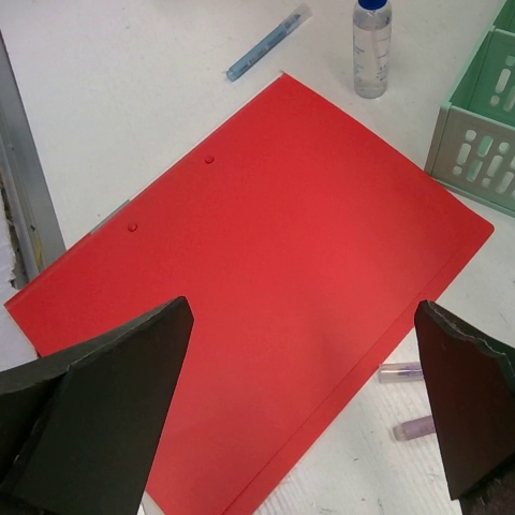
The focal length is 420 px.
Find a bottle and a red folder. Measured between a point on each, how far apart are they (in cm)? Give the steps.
Bottle: pixel (368, 59), depth ≈ 36.1 cm
Red folder: pixel (302, 236), depth ≈ 33.9 cm
Gap across the image ≈ 16.4 cm
Depth gap = 36.1 - 33.9 = 2.2 cm
Straight-line distance = sqrt(gap across the image^2 + depth gap^2) = sqrt(16.4^2 + 2.2^2) = 16.5 cm
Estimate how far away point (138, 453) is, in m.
0.109
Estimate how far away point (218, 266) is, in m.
0.333
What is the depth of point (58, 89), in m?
0.443
